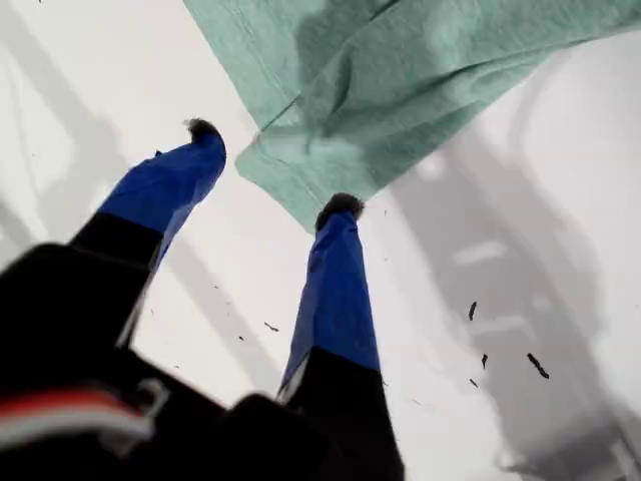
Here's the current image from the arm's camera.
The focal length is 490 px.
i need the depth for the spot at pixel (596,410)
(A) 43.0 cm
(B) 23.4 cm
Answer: B
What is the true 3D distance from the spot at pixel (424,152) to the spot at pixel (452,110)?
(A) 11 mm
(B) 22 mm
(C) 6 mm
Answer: B
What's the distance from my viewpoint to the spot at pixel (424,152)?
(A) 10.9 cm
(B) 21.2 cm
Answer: B
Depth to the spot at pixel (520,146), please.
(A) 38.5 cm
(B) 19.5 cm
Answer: B
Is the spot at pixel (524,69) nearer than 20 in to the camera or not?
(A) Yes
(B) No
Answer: A
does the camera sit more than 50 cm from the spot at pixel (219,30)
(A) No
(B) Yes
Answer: A
